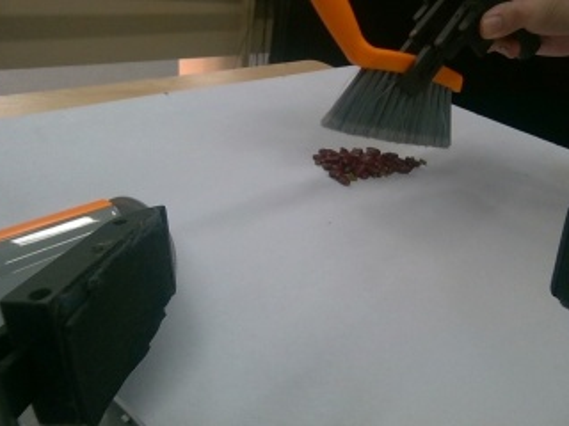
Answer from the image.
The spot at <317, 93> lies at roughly 56 cm from the camera.
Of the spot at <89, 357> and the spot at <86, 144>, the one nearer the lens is the spot at <89, 357>.
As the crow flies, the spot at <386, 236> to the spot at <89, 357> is 26 cm.
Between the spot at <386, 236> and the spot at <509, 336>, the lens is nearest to the spot at <509, 336>.
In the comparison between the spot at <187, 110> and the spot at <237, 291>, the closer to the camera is the spot at <237, 291>.
